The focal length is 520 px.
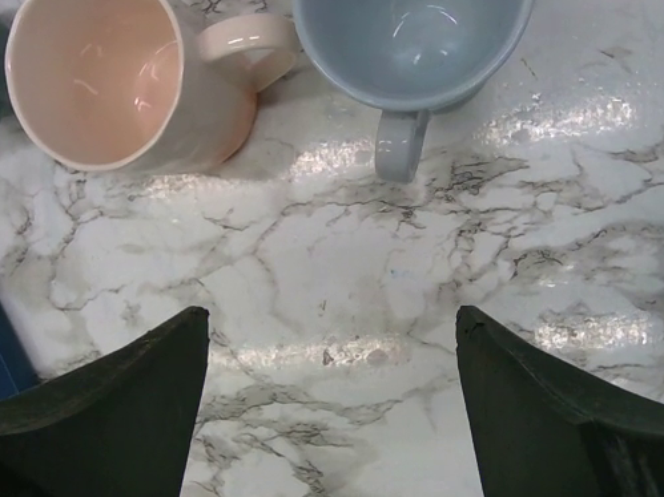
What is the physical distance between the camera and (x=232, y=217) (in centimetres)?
31.1

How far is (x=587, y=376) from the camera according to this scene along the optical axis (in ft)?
0.292

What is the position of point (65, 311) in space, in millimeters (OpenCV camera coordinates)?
(-175, 42, 348)

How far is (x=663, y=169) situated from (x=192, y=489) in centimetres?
33.2

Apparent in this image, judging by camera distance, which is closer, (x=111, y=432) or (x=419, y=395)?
(x=111, y=432)

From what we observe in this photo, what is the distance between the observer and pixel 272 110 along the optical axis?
0.978 feet

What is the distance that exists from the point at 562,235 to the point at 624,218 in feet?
0.102

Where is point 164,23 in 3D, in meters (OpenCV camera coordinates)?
(-0.087, -0.117, 0.273)

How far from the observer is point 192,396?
13.4 cm

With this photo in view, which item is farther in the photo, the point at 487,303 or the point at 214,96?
the point at 487,303

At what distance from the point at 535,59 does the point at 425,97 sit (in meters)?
0.111

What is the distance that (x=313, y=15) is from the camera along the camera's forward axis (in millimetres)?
194

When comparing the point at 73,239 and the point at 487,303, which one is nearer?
the point at 487,303

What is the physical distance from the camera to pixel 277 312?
1.017 ft

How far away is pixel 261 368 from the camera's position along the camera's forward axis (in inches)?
12.46

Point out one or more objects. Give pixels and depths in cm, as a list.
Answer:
- upright blue-grey mug (413, 8): 25.8 cm
- upright pink mug (96, 61): 26.8 cm

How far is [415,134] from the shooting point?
0.201 m

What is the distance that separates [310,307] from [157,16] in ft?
0.566
